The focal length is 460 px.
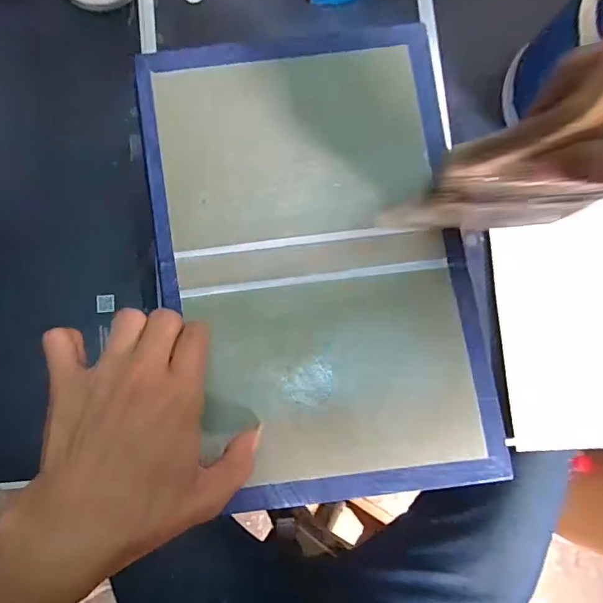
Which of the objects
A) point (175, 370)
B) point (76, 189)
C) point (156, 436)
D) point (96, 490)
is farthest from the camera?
point (76, 189)

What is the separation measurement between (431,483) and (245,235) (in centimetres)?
20.7

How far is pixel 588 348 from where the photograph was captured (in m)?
0.566

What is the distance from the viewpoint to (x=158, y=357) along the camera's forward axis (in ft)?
0.764

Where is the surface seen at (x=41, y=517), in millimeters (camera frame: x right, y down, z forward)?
(-117, 97, 181)

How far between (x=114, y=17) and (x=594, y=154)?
46.3cm

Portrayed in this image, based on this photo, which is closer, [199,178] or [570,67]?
[570,67]

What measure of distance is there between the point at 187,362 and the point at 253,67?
0.682ft

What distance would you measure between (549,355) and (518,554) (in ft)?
0.709

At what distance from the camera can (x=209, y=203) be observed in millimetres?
320

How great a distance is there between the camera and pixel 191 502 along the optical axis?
22.3 cm

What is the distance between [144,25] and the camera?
0.482 meters

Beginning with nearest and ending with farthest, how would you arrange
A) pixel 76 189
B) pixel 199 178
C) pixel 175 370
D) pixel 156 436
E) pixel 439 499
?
1. pixel 156 436
2. pixel 175 370
3. pixel 199 178
4. pixel 76 189
5. pixel 439 499

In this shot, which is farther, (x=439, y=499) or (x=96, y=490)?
(x=439, y=499)

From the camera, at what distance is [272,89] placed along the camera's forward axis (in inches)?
12.87

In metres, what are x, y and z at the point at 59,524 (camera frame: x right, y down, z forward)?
(-0.108, 0.099, 0.181)

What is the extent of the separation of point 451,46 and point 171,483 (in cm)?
52.2

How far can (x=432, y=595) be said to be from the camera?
1.654 feet

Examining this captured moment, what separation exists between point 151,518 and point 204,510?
0.117ft

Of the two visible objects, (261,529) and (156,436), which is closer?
(156,436)

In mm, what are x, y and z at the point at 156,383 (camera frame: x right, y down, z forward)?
(-76, 42, 223)

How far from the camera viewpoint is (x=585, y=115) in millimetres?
226

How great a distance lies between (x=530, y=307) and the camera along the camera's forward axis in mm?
605
